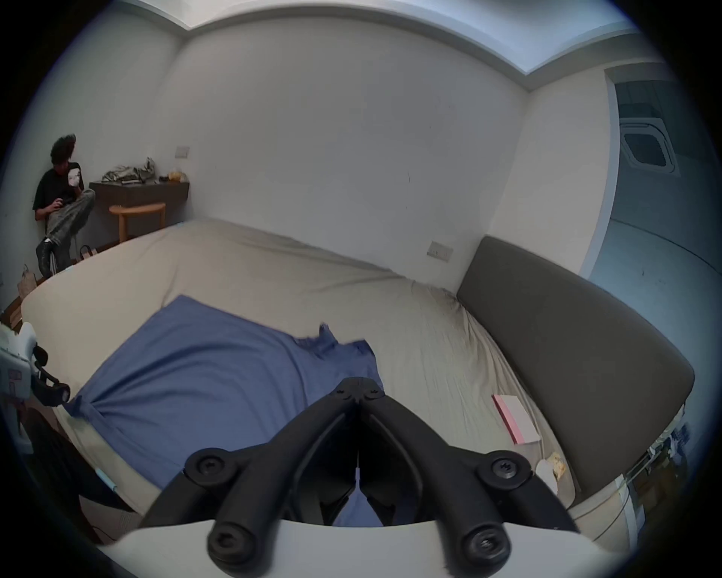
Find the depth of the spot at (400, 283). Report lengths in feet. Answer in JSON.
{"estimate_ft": 4.3}
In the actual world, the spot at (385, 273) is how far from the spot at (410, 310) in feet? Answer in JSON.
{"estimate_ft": 1.5}
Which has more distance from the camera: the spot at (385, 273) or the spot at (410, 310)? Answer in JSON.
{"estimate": "spot at (385, 273)"}
